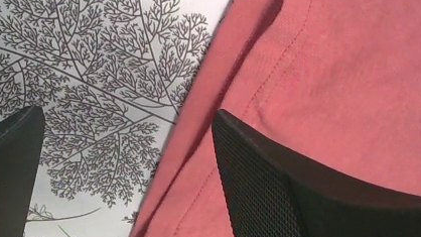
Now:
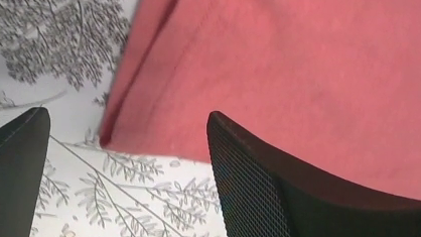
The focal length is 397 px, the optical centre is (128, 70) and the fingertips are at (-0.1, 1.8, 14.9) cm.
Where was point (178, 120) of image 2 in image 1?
out of view
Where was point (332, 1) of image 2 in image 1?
[341, 142]
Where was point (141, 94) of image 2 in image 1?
[167, 214]
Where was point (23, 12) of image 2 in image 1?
[71, 139]
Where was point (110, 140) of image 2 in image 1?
out of view
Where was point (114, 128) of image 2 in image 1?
out of view
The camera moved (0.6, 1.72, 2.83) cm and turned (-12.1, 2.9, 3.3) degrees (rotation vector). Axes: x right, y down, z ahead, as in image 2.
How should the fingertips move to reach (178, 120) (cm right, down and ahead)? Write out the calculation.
In image 1: out of view, so can't triangulate
Depth by eye ≈ 18.8 cm
Right of the camera = (x - centre x) * depth / focal length = (178 - 128) * 18.8 / 397 = 2.4 cm
Down from the camera = (y - centre y) * depth / focal length = (120 - 70) * 18.8 / 397 = 2.4 cm
From the fingertips = (right, down, depth) - fingertips = (2.4, 2.4, 18.8) - (-0.1, 1.8, 14.9) = (2.5, 0.6, 3.9) cm
Would the fingertips close on that exact spot? no
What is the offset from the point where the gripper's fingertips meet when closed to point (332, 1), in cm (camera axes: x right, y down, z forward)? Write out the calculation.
In image 1: (341, 142)
Lens distortion: small
Without the rotation = (341, 142) rotated by (12.1, -2.9, -3.3) degrees = (315, 45)
Shift in y = 45 - 1 = 44 px
Pixels from centre = 45 - 70 = -25 px
Depth = (focal length * move down - pixels from centre * move ahead) / shift = (397 * 1.72 - (-25) * 2.83) / 44 = (682.84 - (-70.75)) / 44 = 753.59 / 44 = 17.1 cm
Right of the camera = (x - centre x) * depth / focal length = (332 - 128) * 17.1 / 397 = 8.8 cm
Down from the camera = (y - centre y) * depth / focal length = (1 - 70) * 17.1 / 397 = -3.0 cm
From the fingertips = (right, down, depth) - fingertips = (8.8, -3.0, 17.1) - (-0.1, 1.8, 14.9) = (8.9, -4.8, 2.2) cm
Would the fingertips close on that exact spot? no
